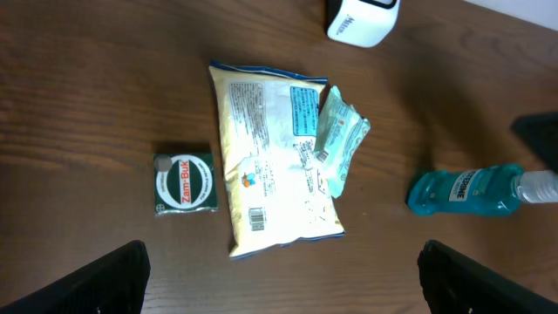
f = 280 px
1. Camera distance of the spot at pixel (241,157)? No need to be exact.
approximately 12 inches
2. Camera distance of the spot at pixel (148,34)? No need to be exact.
approximately 13 inches
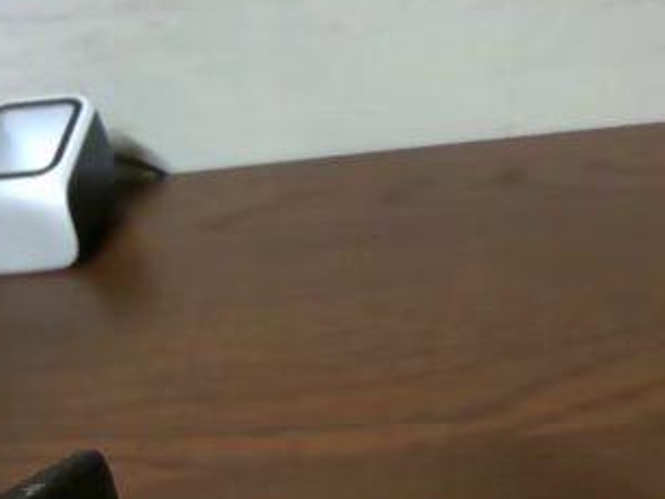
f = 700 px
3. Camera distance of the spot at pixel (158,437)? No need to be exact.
approximately 14 inches
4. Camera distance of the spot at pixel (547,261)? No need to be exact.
approximately 17 inches
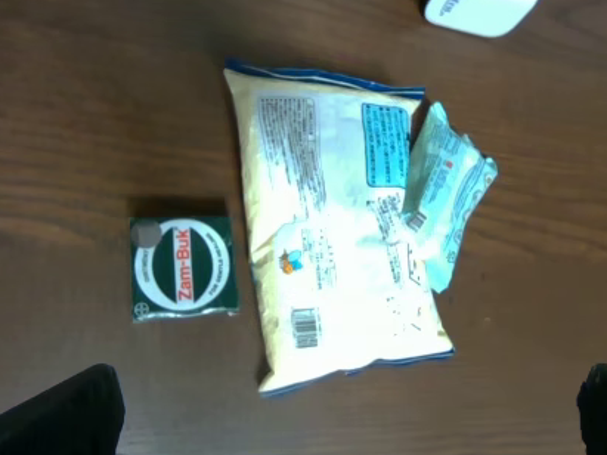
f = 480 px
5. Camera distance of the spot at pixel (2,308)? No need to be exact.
approximately 12 inches
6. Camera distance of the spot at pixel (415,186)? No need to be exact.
approximately 14 inches
